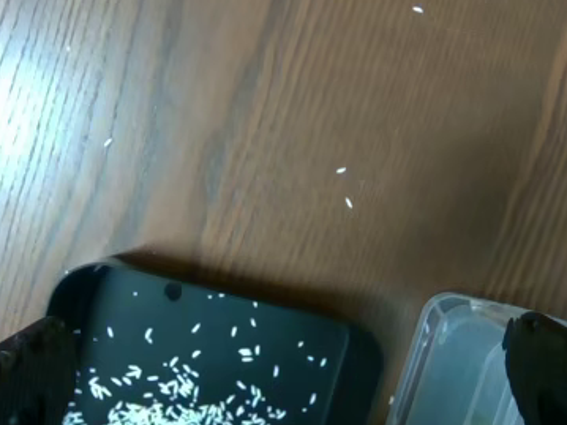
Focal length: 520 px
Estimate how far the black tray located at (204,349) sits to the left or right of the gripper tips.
left: 0.050m
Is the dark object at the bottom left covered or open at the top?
Open at the top
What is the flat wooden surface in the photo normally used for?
Putting things on
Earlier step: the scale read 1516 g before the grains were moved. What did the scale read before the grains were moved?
The scale read 1516 g.
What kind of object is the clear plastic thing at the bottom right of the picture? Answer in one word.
Container
